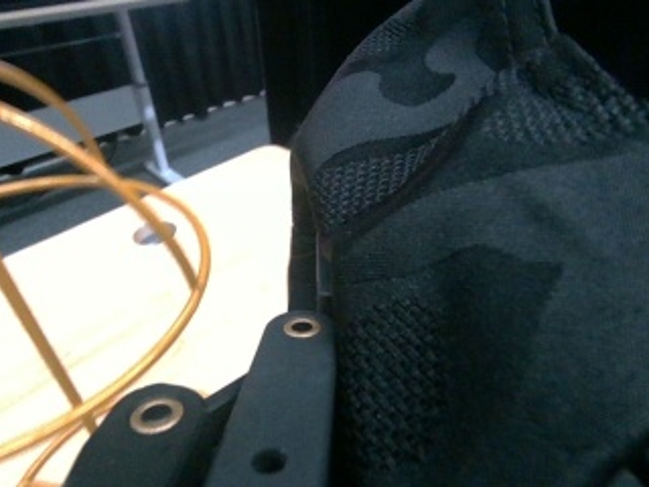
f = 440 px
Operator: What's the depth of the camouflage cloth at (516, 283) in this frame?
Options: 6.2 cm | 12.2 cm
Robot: 6.2 cm
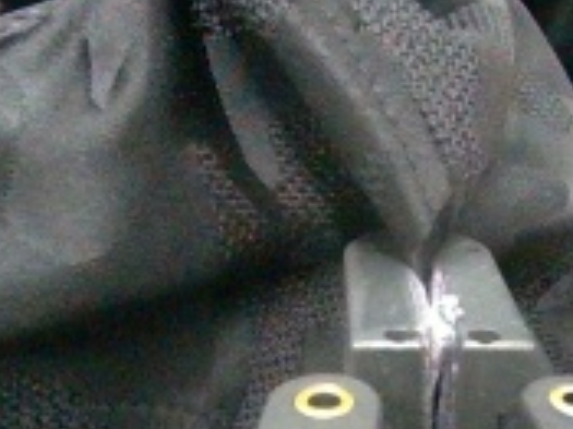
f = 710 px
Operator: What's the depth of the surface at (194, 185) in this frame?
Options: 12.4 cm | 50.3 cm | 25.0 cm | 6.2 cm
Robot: 12.4 cm
